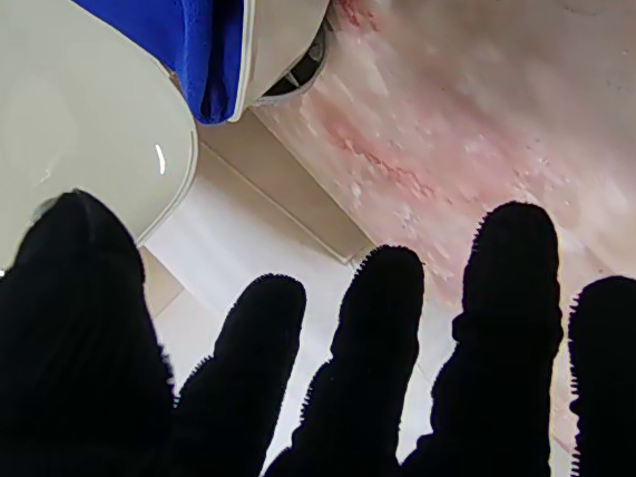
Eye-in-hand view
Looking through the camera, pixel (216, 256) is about 0.497 meters away.
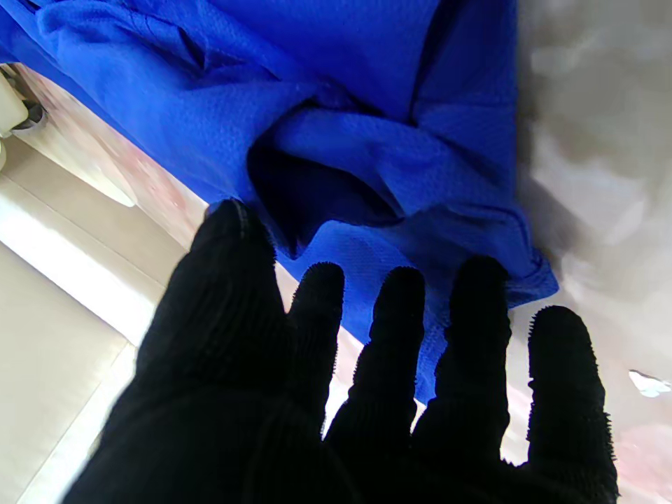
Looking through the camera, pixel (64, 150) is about 0.572 meters away.
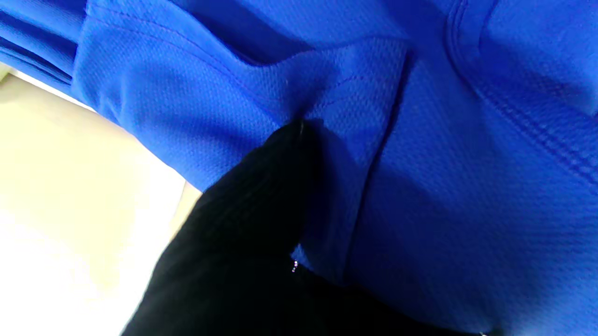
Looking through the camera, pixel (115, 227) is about 0.364 meters away.
